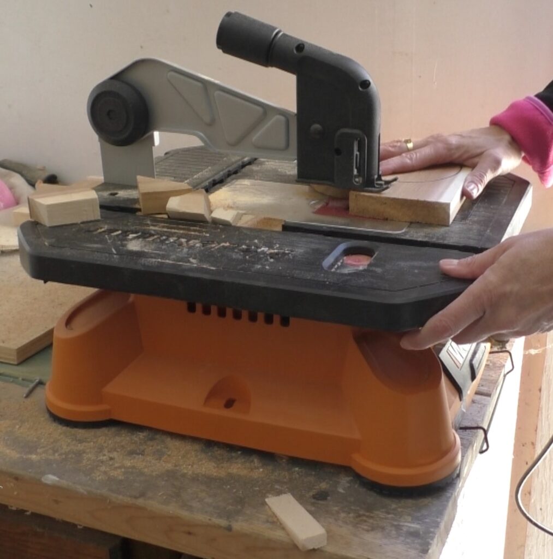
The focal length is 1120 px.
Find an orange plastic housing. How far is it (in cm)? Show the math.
Pixel: (255, 382)
Edge pixels: (54, 344), (451, 422)
Size in the image = √((451 − 54)² + (422 − 344)²) = 405 px
True size ≈ 38.1 cm
Depth = focal length × true size / size in the image = 1120 × 38.1 / 405 = 105.4 cm
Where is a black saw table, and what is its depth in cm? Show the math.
Pixel: (270, 256)
Edge pixels: (23, 245), (512, 233)
Size in the image = √((512 − 23)² + (245 − 233)²) = 489 px
True size ≈ 45.1 cm
Depth = focal length × true size / size in the image = 1120 × 45.1 / 489 = 103.3 cm
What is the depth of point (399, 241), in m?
1.079
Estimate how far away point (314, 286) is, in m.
0.953
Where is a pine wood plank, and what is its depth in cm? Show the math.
Pixel: (415, 196)
Edge pixels: (349, 209), (461, 189)
Size in the image = √((461 − 349)² + (209 − 189)²) = 114 px
True size ≈ 11.6 cm
Depth = focal length × true size / size in the image = 1120 × 11.6 / 114 = 114.0 cm
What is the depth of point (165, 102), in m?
1.174
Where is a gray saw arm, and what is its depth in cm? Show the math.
Pixel: (244, 117)
Edge pixels: (88, 106), (378, 114)
Size in the image = √((378 − 88)² + (114 − 106)²) = 290 px
True size ≈ 29.4 cm
Depth = focal length × true size / size in the image = 1120 × 29.4 / 290 = 113.5 cm
